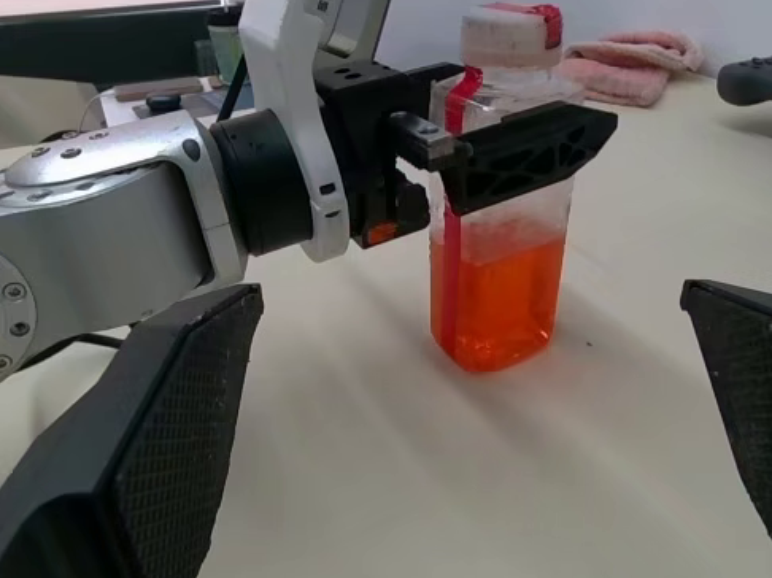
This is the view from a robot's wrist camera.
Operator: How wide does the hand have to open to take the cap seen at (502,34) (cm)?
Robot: About 2.2 centimeters
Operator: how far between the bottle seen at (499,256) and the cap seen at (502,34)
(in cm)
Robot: About 8.8 centimeters
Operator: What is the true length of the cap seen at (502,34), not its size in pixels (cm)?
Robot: About 3.5 centimeters
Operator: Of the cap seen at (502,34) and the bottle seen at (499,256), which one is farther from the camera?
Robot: The bottle
